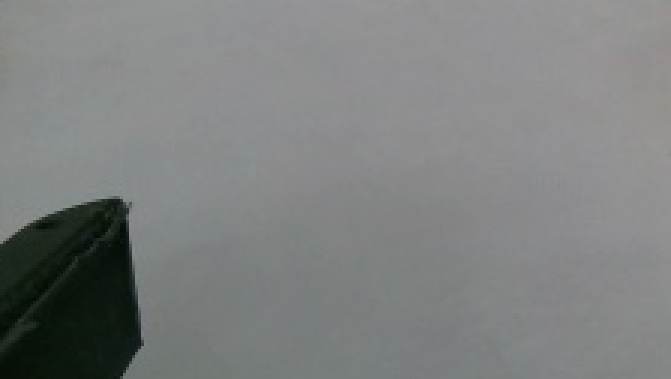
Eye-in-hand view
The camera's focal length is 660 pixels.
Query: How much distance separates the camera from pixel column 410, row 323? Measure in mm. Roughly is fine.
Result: Around 143 millimeters.
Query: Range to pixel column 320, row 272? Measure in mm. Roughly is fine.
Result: Around 153 millimeters.
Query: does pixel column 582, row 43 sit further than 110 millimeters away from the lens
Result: Yes.
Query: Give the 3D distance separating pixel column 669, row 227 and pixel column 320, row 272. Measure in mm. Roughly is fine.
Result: Around 89 millimeters.
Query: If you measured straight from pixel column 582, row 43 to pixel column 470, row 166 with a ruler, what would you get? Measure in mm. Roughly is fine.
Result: Around 75 millimeters.
